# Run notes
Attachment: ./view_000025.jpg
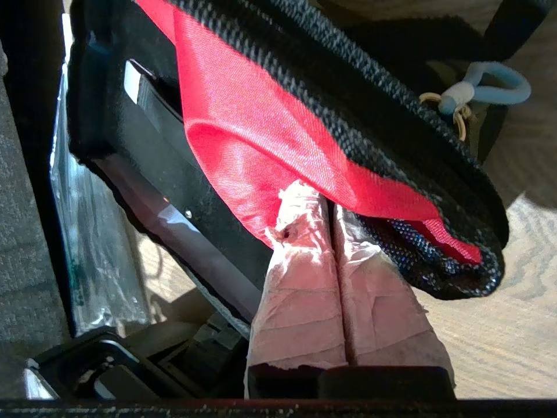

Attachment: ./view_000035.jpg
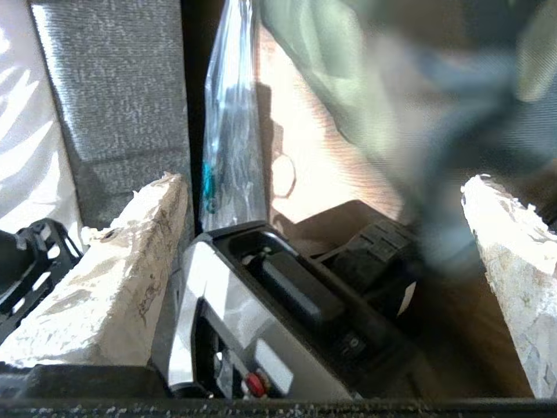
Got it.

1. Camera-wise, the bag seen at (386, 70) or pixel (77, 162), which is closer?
The bag seen at (386, 70)
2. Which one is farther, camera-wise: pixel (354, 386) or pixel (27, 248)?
Pixel (27, 248)
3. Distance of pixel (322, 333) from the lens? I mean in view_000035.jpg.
About 32.0 centimetres
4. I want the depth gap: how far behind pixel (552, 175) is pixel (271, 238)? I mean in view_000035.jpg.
About 23.0 centimetres
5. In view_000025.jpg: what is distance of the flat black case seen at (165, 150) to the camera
About 29.6 centimetres
